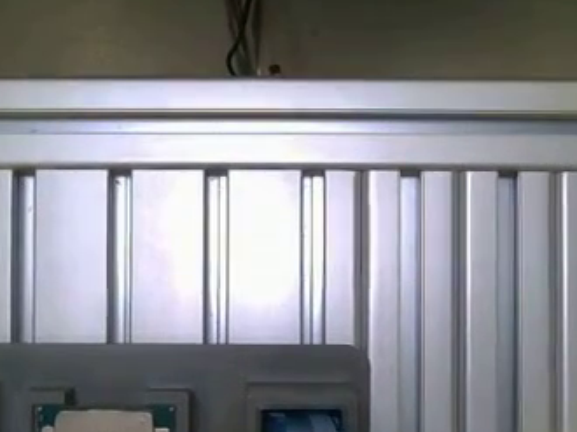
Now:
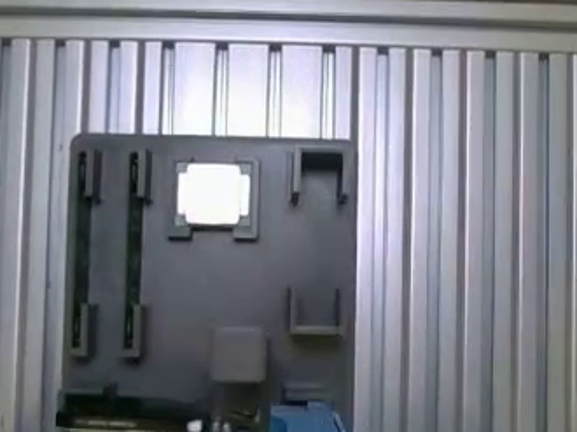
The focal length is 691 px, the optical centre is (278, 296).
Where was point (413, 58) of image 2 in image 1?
[466, 187]
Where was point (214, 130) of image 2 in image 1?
[111, 331]
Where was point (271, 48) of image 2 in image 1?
[209, 173]
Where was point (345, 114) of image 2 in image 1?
[345, 291]
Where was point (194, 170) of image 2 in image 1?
[70, 423]
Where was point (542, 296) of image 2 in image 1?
out of view
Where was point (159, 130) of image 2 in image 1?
[14, 333]
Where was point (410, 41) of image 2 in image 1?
[459, 156]
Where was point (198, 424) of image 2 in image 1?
out of view
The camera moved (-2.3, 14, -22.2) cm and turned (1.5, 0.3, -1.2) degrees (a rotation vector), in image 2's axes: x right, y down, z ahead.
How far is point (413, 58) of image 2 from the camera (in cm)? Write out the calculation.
In image 1: (466, 187)
Lens distortion: small
With the camera's turn undone = (466, 187) rotated by (-1.5, -0.3, 1.2) degrees = (463, 210)
Shift in y = 210 − 58 = 152 px
Pixels from centre = 210 − 296 = -86 px
Depth = (focal length × move down − pixels from centre × move ahead) / shift = (691 × 14 − (-86) × (-22.2)) / 152 = (9674 − 1909.2) / 152 = 7764.8 / 152 = 51.1 cm
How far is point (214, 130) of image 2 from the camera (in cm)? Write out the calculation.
In image 1: (111, 331)
Lens distortion: small
With the camera's turn undone = (111, 331) rotated by (-1.5, -0.3, 1.2) degrees = (106, 346)
Shift in y = 346 − 130 = 216 px
Pixels from centre = 346 − 296 = 50 px
Depth = (focal length × move down − pixels from centre × move ahead) / shift = (691 × 14 − 50 × (-22.2)) / 216 = (9674 − (-1110)) / 216 = 10784 / 216 = 49.9 cm
